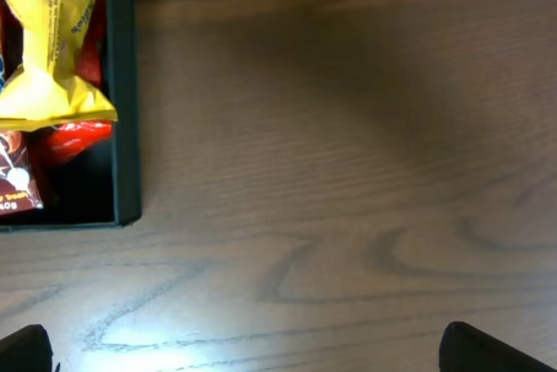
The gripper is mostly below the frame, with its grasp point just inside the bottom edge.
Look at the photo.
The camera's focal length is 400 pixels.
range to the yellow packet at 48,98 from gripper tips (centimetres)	16
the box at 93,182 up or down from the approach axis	down
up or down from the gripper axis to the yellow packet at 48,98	up
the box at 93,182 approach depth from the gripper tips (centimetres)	20
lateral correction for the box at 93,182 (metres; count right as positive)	-0.11
